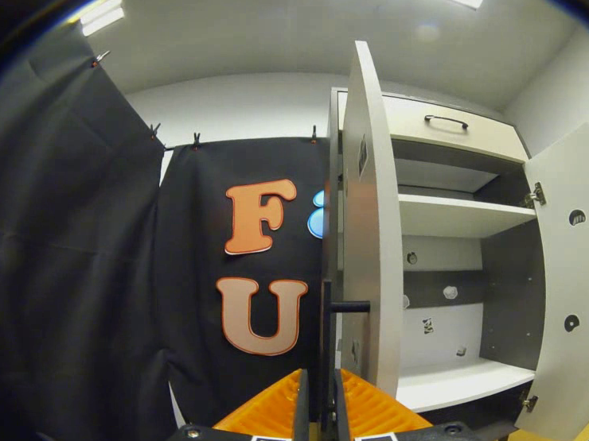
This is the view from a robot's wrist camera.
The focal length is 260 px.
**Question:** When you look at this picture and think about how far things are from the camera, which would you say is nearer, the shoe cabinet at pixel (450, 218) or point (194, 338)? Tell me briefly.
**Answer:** Looks like the shoe cabinet at pixel (450, 218).

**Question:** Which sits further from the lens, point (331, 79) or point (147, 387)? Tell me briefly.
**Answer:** Point (331, 79), it's more distant.

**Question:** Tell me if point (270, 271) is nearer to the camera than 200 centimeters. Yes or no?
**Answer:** Yes.

